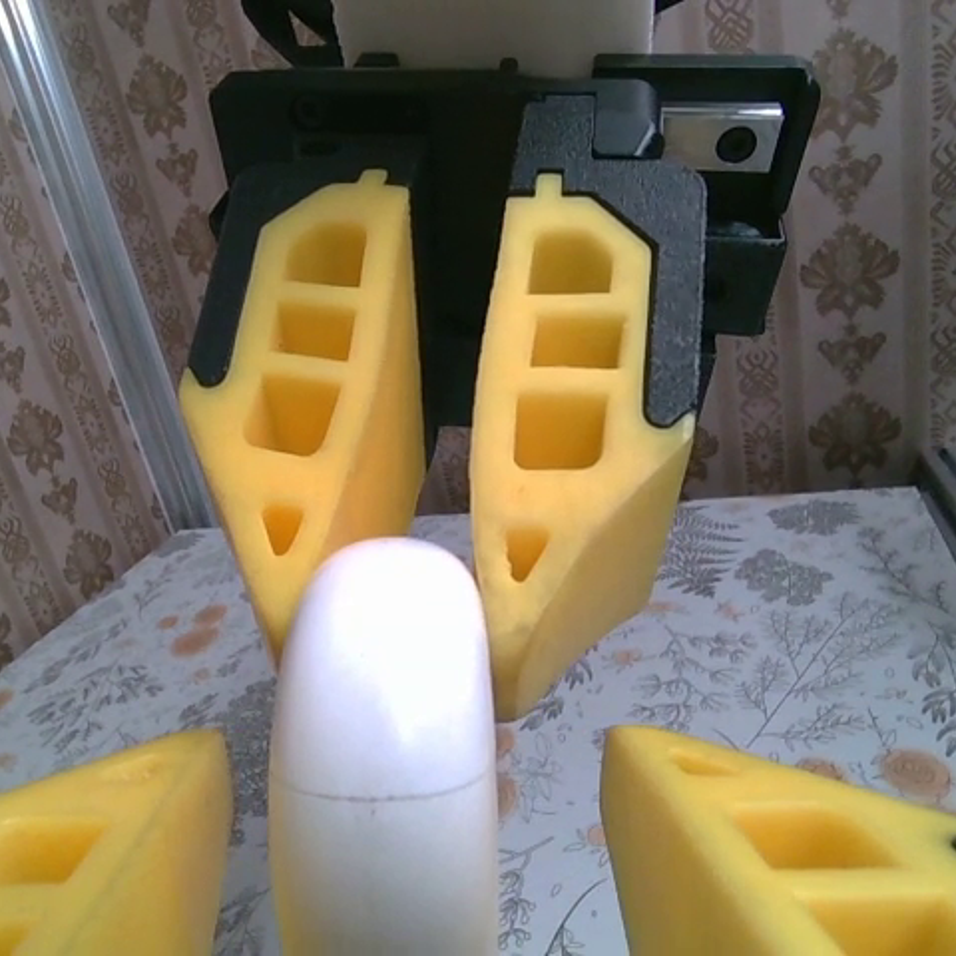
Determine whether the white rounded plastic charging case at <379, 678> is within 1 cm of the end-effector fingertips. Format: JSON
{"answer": false}
